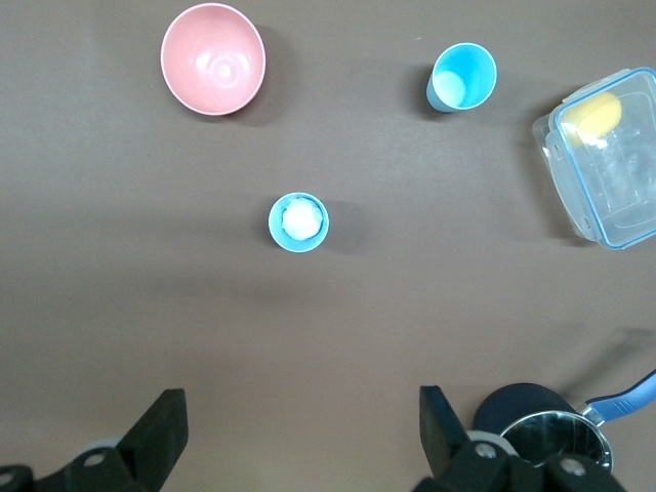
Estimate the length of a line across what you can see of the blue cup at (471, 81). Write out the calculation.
Actual span: about 8.2 cm
Endpoints: (433, 69), (492, 89)
Apparent span = sqrt((492 - 433)^2 + (89 - 69)^2) = 62 px
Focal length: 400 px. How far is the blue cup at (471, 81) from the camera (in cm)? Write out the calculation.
Distance from the camera = focal length * actual span / apparent span = 400 * 8.2 / 62 = 52.9 cm
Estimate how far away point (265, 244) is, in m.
0.59
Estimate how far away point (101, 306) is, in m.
0.61
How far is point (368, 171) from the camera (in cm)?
56.4
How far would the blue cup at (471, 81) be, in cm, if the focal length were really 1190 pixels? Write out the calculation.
Distance from the camera = focal length * actual span / apparent span = 1190 * 8.2 / 62 = 157.4 cm
